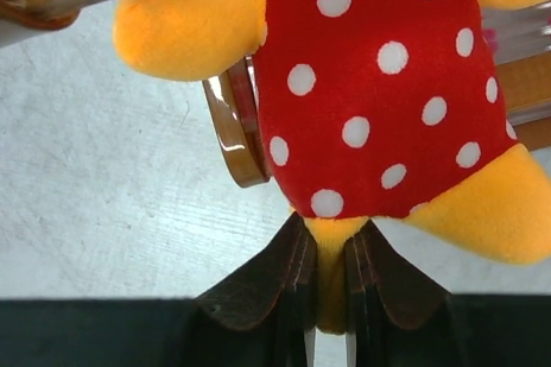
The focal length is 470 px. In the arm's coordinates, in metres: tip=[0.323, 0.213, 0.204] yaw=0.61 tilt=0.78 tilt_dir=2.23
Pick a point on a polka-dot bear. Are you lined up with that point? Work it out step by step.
Polka-dot bear: pixel (371, 76)
Going straight down, the gripper lands at: (323, 216)
Gap right in the image ≈ 0.013 m
Gap up in the image ≈ 0.041 m
Image right, in the arm's axes = (cos(yaw), sin(yaw)) = (cos(0.61), sin(0.61)) = (0.820, 0.573)
Image up, in the arm's axes = (-sin(yaw), cos(yaw)) = (-0.573, 0.820)
Move = gap right × image right + gap up × image up = 0.013 × (0.820, 0.573) + 0.041 × (-0.573, 0.820) = (-0.013, 0.041) m
Goal = tip + move = (0.323, 0.213) + (-0.013, 0.041) = (0.310, 0.254) m
Distance to move = √((-0.013)² + 0.041²) = 0.043 m
Lined up (within 0.02 m)? 0.043 ≥ 0.02, so no
